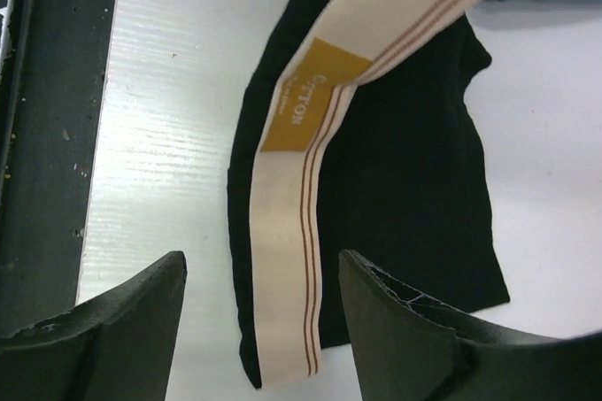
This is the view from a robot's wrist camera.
Q: To get my fingers lined up with the gold label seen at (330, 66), which way and how far do I move sideways?
1. right 2.5 cm 2. left 2.5 cm
A: 1. right 2.5 cm
Q: how far ahead of the gripper tips is the gold label along its axis
1. 6.8 cm 2. 4.4 cm 3. 2.9 cm 4. 1.9 cm
A: 2. 4.4 cm
